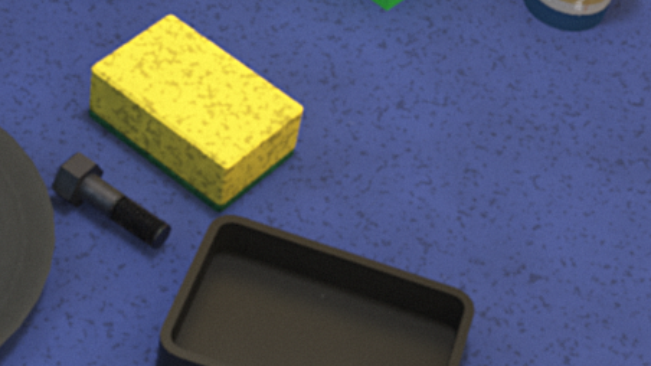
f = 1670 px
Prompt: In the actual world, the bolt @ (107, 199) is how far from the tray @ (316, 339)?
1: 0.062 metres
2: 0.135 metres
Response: 2: 0.135 metres

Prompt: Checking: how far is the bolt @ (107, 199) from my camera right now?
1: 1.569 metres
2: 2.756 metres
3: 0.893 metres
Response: 3: 0.893 metres

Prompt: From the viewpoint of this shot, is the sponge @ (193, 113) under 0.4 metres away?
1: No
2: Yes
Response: 1: No

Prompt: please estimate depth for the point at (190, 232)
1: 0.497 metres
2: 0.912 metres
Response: 2: 0.912 metres

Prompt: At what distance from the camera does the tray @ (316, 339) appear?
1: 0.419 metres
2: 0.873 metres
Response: 2: 0.873 metres

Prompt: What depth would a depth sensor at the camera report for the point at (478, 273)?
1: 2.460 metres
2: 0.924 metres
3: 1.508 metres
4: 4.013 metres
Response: 2: 0.924 metres

